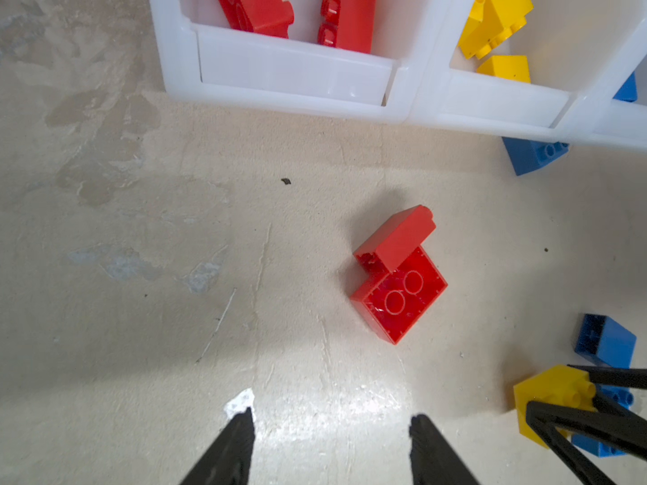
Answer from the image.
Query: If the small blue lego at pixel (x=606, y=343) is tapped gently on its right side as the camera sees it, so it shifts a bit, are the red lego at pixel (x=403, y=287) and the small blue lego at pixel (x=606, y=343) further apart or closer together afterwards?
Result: Closer together
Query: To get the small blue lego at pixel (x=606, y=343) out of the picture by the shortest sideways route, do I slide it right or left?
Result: Right
